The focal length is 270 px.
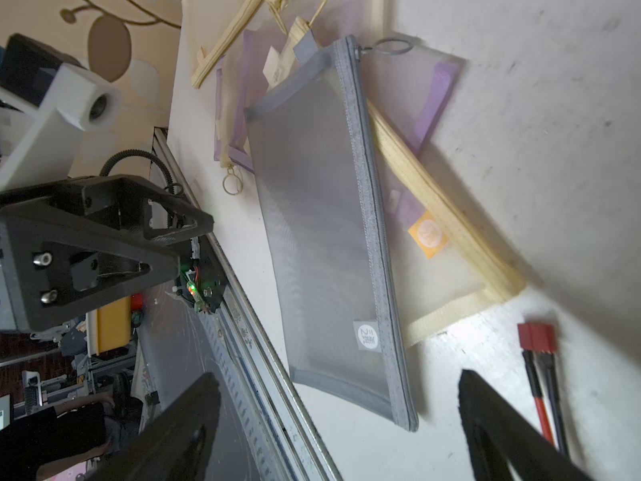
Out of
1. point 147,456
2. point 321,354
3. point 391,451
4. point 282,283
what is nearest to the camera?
point 147,456

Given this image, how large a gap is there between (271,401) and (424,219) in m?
0.265

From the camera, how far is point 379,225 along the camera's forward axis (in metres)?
0.171

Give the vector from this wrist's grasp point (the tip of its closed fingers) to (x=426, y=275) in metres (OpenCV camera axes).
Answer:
(0.059, -0.030, 0.064)

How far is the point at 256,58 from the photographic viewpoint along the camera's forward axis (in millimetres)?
275

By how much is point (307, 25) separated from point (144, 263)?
0.198 m

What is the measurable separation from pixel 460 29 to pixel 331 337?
0.208 metres

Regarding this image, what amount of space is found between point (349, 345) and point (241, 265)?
19.0 cm

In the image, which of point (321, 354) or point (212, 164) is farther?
point (212, 164)

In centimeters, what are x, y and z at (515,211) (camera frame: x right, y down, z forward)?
(9.5, -1.3, 12.7)

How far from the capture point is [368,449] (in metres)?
0.206

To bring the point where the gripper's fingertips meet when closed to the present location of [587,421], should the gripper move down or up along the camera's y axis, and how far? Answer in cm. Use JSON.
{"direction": "down", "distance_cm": 2.5}

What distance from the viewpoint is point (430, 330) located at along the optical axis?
0.161 meters

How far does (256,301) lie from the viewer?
1.063 feet

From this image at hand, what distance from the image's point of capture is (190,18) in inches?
16.70

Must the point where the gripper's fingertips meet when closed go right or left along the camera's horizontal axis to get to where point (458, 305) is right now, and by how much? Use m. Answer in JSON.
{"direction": "right", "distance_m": 0.072}

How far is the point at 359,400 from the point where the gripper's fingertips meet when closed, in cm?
13.2

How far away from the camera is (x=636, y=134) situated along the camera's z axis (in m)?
0.096

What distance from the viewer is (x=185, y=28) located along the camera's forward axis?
1.459ft

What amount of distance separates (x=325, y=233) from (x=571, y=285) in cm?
14.8

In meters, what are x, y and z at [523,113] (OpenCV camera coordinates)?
(0.095, -0.055, 0.120)

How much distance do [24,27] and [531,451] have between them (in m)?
0.724

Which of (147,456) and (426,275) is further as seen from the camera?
(426,275)

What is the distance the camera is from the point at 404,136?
0.162m

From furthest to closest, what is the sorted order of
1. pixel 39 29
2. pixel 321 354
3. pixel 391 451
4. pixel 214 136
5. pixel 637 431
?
pixel 39 29, pixel 214 136, pixel 321 354, pixel 391 451, pixel 637 431

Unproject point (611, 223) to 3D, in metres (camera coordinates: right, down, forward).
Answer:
(0.118, -0.006, 0.103)

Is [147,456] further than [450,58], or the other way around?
[450,58]
